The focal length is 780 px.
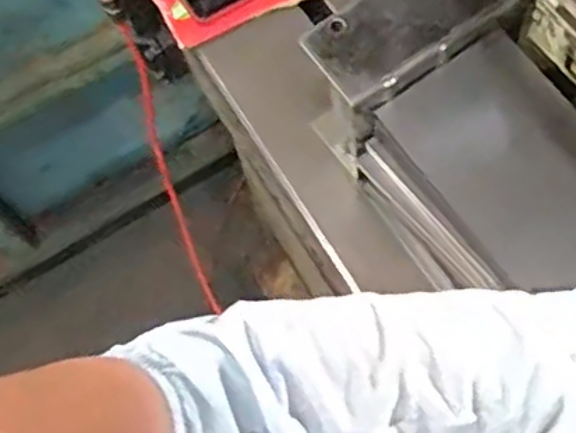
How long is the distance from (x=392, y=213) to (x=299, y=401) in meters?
0.33

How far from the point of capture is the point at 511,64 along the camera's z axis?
57.5cm

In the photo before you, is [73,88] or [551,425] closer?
[551,425]

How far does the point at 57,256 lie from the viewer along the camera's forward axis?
5.743 ft

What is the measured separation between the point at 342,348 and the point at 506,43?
0.33 metres

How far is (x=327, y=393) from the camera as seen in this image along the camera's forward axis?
1.066 ft

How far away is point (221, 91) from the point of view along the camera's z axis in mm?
746

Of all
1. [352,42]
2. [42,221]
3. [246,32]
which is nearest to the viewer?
[352,42]

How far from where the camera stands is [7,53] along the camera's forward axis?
1.22 m

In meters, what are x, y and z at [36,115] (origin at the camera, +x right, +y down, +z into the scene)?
(-0.424, -0.172, 1.352)

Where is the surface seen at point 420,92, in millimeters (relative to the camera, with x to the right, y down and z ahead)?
(98, -91, 569)

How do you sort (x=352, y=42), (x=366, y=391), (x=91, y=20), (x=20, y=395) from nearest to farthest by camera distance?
(x=20, y=395) < (x=366, y=391) < (x=352, y=42) < (x=91, y=20)

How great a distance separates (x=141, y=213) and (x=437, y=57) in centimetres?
128.1

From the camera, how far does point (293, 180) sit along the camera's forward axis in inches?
29.87

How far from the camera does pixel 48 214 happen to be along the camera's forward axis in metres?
1.72

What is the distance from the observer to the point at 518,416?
33.2 cm

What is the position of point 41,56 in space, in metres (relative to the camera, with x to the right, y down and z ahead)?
(-0.385, -0.250, 1.242)

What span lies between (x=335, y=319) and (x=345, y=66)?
0.25 m

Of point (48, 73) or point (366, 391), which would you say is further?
point (48, 73)

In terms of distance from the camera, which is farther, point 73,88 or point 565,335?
point 73,88

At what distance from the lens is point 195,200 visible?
5.835ft

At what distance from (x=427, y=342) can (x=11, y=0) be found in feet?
3.27

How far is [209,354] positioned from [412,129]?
299mm
